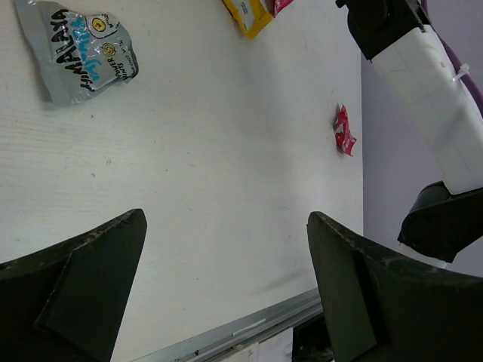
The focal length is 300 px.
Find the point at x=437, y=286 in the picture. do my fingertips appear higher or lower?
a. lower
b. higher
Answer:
b
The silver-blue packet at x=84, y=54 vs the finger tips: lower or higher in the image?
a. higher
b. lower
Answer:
a
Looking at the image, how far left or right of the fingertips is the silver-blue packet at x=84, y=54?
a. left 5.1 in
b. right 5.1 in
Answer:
a
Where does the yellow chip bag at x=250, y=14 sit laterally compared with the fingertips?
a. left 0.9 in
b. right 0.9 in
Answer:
b
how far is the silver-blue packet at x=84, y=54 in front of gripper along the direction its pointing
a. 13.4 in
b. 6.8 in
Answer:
b
